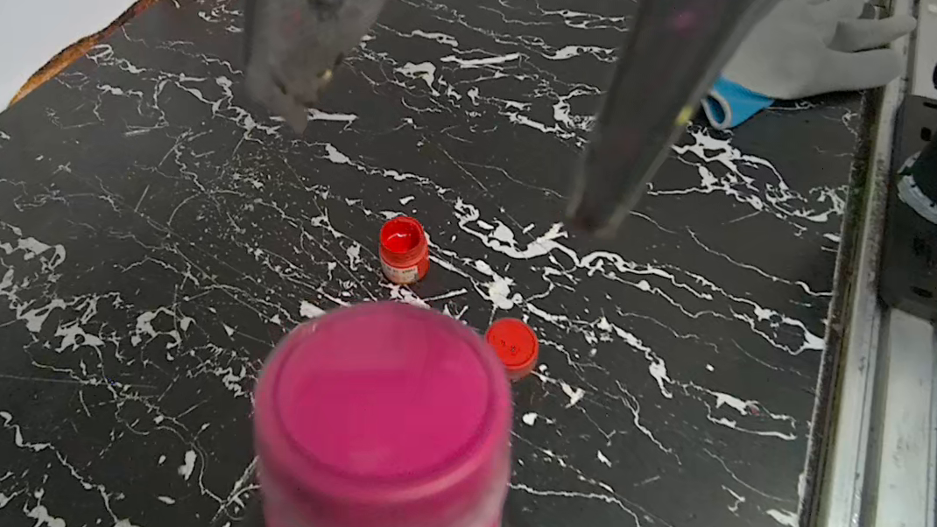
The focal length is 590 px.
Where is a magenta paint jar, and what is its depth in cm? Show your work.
Pixel: (384, 390)
Endpoints: (264, 504), (502, 504)
Span in pixels = 502 - 264 = 238 px
Actual span ≈ 2.8 cm
Depth = focal length · actual span / span in pixels = 590 · 2.8 / 238 = 6.9 cm
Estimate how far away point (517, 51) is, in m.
0.563
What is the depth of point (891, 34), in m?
0.495
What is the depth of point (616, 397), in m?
0.343
